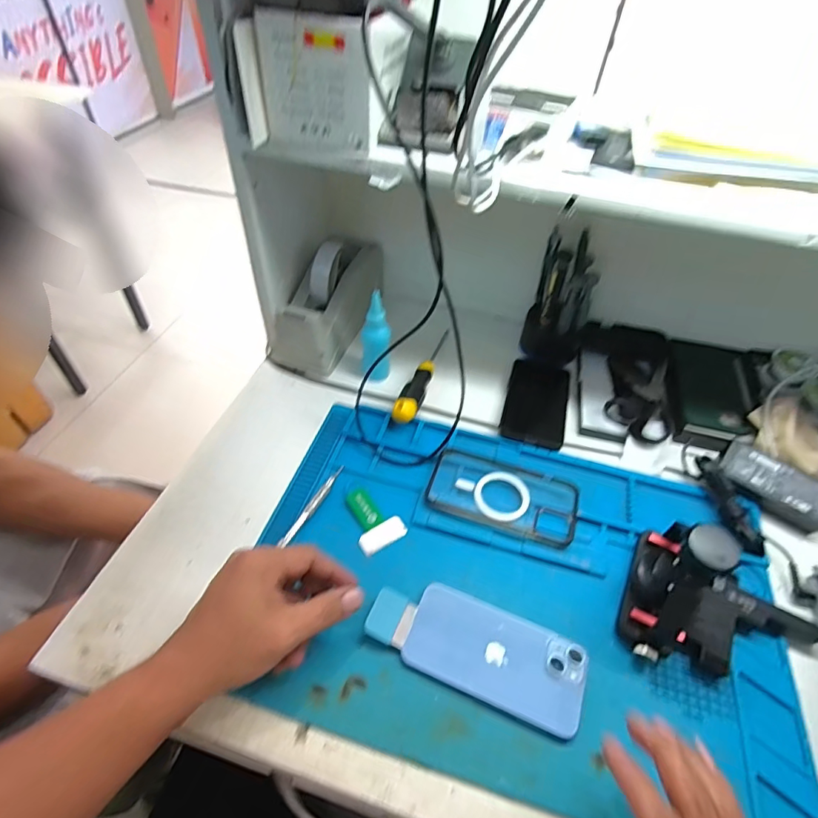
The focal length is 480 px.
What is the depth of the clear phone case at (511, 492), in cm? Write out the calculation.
Edges: (430, 477), (576, 519)
Physical size across the line of sight ≈ 16.1 cm
Size in the image = √((576 − 430)² + (519 − 477)²) = 152 px
Depth = focal length × physical size ÷ size in the image = 480 × 16.1 ÷ 152 = 50.8 cm
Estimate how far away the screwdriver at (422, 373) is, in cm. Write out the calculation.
Edges: (448, 330), (394, 425)
Physical size across the line of sight ≈ 14.1 cm
Size in the image = √((448 − 394)² + (425 − 330)²) = 109 px
Depth = focal length × physical size ÷ size in the image = 480 × 14.1 ÷ 109 = 62.1 cm
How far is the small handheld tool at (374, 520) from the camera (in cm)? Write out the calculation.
Edges: (354, 489), (387, 547)
Physical size across the line of sight ≈ 6.7 cm
Size in the image = √((387 − 354)² + (547 − 489)²) = 67 px
Depth = focal length × physical size ÷ size in the image = 480 × 6.7 ÷ 67 = 48.0 cm
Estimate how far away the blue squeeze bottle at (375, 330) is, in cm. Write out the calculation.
Edges: (375, 289), (375, 382)
Physical size across the line of sight ≈ 11.4 cm
Size in the image = 382 − 289 = 93 px
Depth = focal length × physical size ÷ size in the image = 480 × 11.4 ÷ 93 = 58.8 cm
